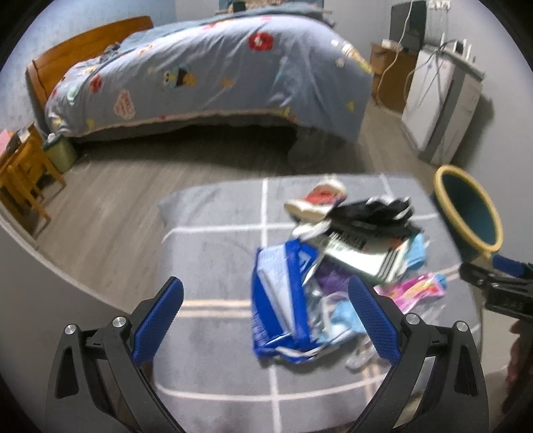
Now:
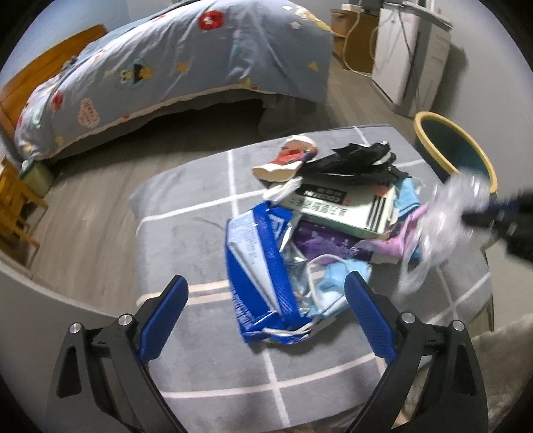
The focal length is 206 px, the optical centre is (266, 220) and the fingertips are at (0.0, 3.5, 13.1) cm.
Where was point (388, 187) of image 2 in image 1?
[402, 241]
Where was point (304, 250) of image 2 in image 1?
[322, 285]
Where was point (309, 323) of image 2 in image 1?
[317, 347]
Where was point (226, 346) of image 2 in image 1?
[237, 358]
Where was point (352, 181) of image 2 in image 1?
[373, 233]
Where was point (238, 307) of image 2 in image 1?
[257, 325]
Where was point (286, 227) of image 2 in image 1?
[311, 265]
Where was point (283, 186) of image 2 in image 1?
[313, 227]
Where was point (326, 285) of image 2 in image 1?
[336, 319]
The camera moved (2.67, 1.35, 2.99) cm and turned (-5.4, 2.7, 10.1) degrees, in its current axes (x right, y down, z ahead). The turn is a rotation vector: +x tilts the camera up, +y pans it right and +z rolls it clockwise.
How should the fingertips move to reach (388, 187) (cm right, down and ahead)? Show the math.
In image 1: (402, 241)
Lens distortion: too large to triangulate
Estimated depth ≈ 20.5 cm
Right of the camera ≈ 14.0 cm
Down from the camera ≈ -3.8 cm
From the fingertips = (right, down, depth) - fingertips = (14.0, -3.8, 20.5) - (0.0, 3.5, 13.1) = (14.0, -7.3, 7.4) cm
Would closing now pinch that exact spot? no
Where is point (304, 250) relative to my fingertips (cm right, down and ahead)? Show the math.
In image 1: (322, 285)
Lens distortion: too large to triangulate
Estimated depth ≈ 22.0 cm
Right of the camera = (x - centre x) * depth / focal length = (304 - 266) * 22.0 / 206 = 4.1 cm
Down from the camera = (y - centre y) * depth / focal length = (250 - 220) * 22.0 / 206 = 3.2 cm
From the fingertips = (right, down, depth) - fingertips = (4.1, 3.2, 22.0) - (0.0, 3.5, 13.1) = (4.1, -0.3, 8.9) cm
Would closing now pinch that exact spot? no
